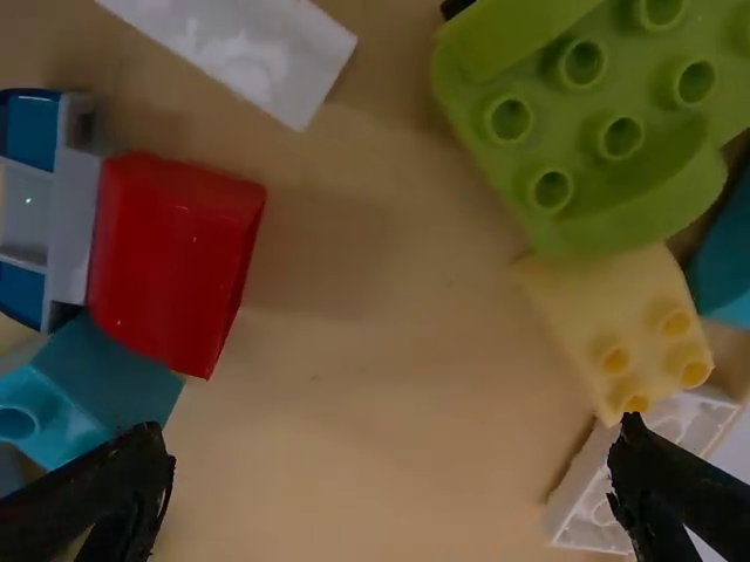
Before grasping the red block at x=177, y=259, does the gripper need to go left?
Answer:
yes
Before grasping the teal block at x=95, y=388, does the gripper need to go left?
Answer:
yes
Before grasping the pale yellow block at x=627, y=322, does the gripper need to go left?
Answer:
no
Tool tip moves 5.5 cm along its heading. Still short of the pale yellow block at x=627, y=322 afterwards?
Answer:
no
